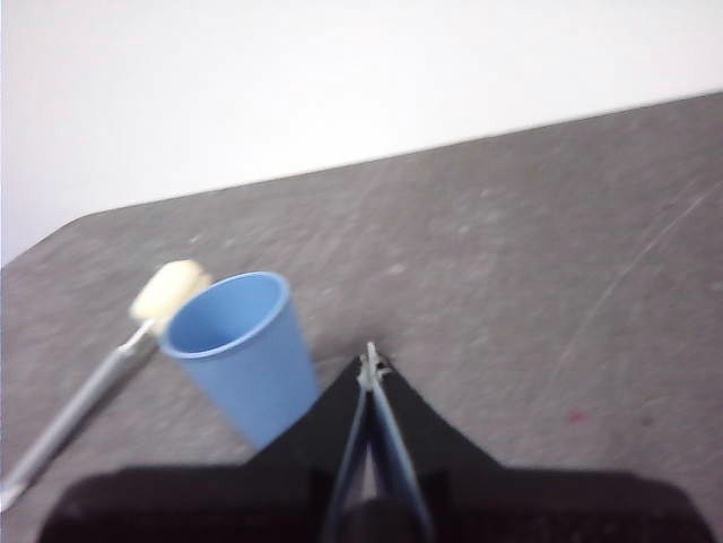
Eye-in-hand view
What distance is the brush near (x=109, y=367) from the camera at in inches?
18
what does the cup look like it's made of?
It looks like plastic.
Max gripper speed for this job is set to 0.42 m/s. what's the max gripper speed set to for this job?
It's set to 0.42 m/s.
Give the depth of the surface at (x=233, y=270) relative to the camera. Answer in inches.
24
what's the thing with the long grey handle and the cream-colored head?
It looks like a brush or roller-type tool with a pale, soft-looking head.
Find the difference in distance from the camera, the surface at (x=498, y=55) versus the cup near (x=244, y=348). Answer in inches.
15
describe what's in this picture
A blue cup and a long-handled tool with a cream head sit on a dark grey, scuffed surface in front of a white background, with the dark gripper at the bottom of the frame.
